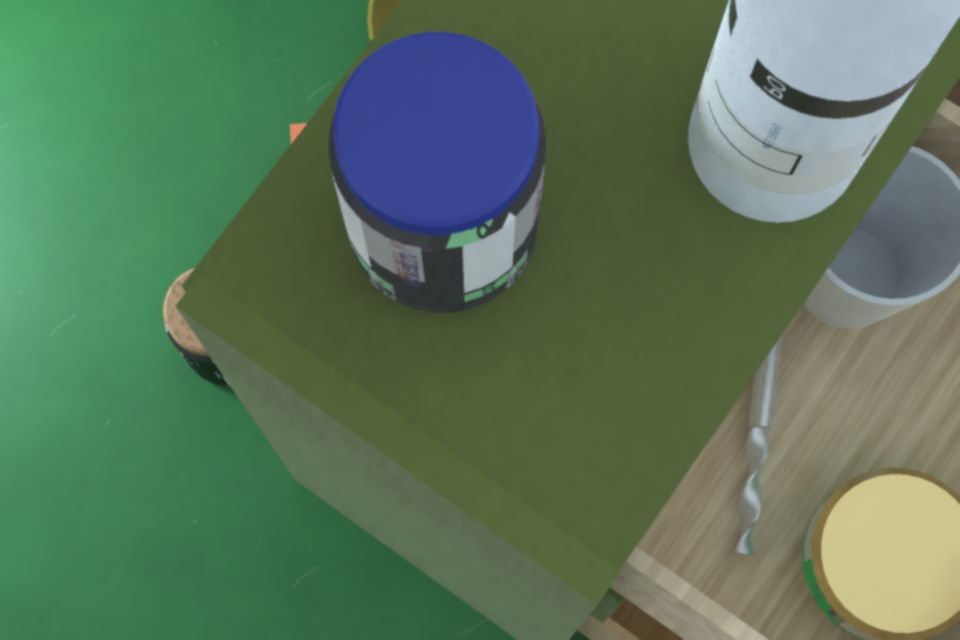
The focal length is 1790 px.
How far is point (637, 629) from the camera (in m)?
1.222
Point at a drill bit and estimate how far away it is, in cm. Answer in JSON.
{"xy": [758, 446], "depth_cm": 90.8}
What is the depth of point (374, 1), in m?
1.296
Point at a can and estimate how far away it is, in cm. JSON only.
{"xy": [886, 555], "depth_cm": 86.9}
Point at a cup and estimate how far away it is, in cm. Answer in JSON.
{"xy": [895, 248], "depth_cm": 92.9}
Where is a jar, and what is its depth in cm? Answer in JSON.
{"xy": [439, 170], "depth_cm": 64.8}
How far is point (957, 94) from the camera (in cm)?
211.6
